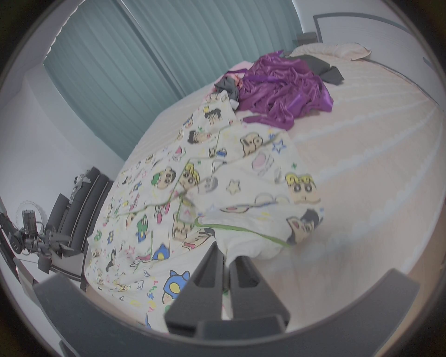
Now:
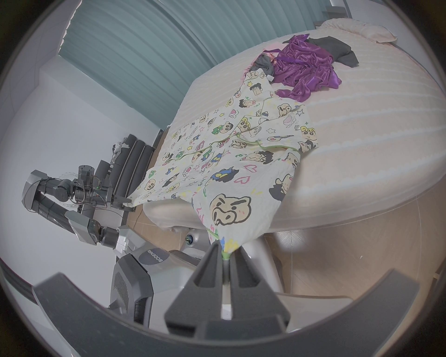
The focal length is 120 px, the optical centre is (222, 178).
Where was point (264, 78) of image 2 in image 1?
[226, 102]
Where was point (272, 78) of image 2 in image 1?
[236, 104]
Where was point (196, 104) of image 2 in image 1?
[151, 140]
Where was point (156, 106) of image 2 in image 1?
[123, 138]
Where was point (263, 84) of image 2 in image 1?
[223, 110]
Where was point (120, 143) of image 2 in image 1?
[82, 175]
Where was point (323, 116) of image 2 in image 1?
[325, 159]
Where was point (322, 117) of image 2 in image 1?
[324, 162]
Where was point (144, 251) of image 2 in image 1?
out of view
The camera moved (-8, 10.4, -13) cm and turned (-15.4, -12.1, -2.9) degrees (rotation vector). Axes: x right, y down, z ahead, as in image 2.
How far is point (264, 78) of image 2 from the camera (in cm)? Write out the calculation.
Match in image 1: (226, 102)
Lens distortion: too large to triangulate
Depth by eye: about 34.2 cm
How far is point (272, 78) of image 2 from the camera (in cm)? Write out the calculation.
Match in image 1: (236, 104)
Lens distortion: too large to triangulate
Depth by eye: about 34.7 cm
